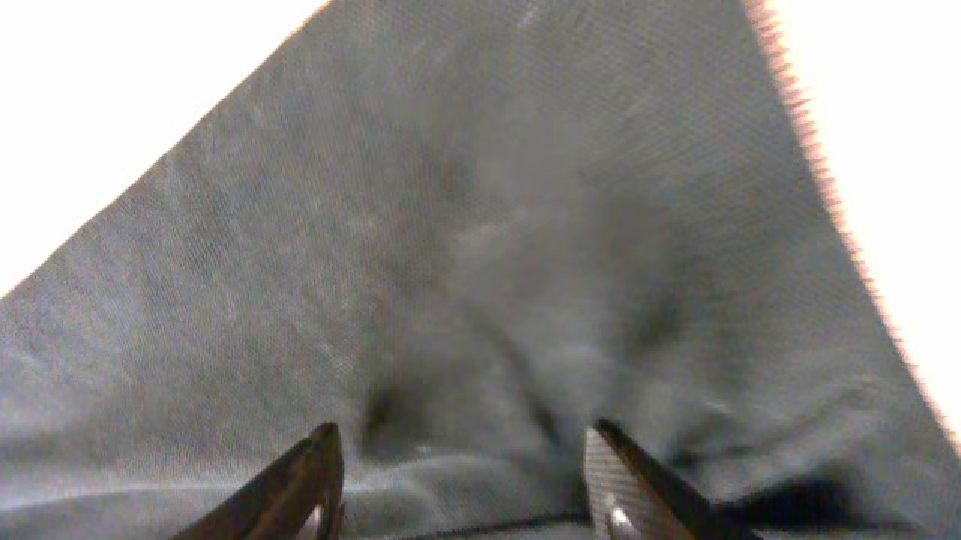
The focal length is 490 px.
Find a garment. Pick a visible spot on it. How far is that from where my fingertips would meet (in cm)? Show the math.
Where the fingertips would meet: pixel (475, 447), depth: about 9.5 cm
Garment: pixel (478, 240), depth: about 10.0 cm
Ahead = object depth - fingertip depth = 10.0 - 9.5 = 0.5 cm
Right of the fingertips: about 0.1 cm
Down from the fingertips: about -4.0 cm
Distance = sqrt(ahead^2 + right^2 + down^2) = sqrt(0.5^2 + 0.1^2 + (-4.0)^2) = 4.0 cm
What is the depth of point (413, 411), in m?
0.12
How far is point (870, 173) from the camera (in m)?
0.08
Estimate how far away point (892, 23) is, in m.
0.08
